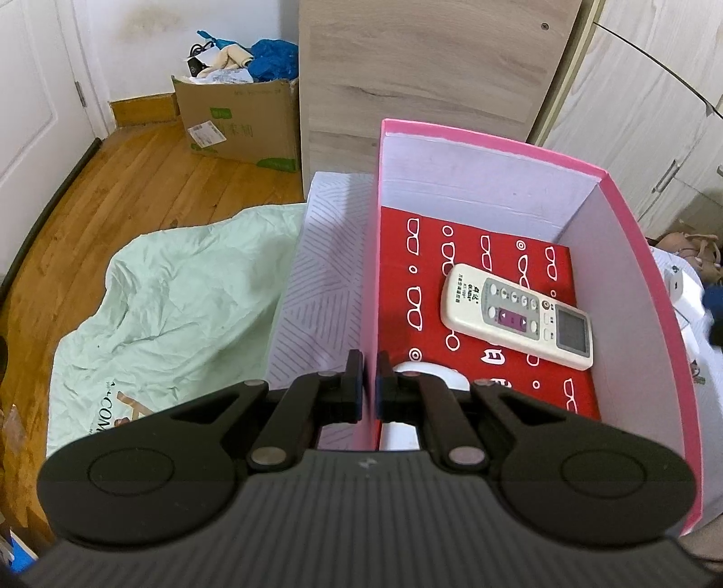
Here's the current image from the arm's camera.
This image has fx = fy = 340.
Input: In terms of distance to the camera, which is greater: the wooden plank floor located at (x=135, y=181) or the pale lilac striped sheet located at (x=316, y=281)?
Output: the wooden plank floor
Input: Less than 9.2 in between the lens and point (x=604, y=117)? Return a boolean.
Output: false
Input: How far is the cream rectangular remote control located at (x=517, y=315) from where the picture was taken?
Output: about 235 mm
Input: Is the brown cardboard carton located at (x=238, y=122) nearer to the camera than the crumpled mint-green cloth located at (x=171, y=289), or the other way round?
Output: the crumpled mint-green cloth
